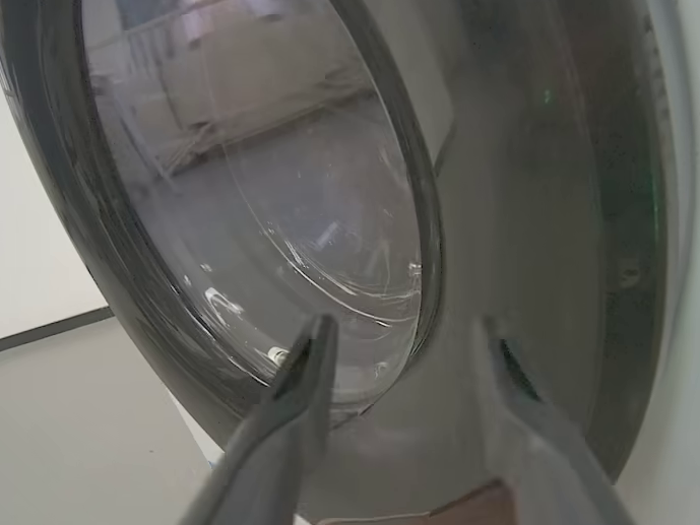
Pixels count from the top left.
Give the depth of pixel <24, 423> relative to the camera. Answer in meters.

1.23 m

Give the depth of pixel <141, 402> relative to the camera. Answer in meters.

1.17 m

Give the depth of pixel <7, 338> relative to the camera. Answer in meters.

1.62 m

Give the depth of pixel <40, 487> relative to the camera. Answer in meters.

0.98 m

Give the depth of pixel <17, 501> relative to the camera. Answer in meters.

0.96 m

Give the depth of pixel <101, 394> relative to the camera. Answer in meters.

1.26 m

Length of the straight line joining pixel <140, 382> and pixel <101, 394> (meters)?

0.10 m

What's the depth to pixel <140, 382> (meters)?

1.25 m

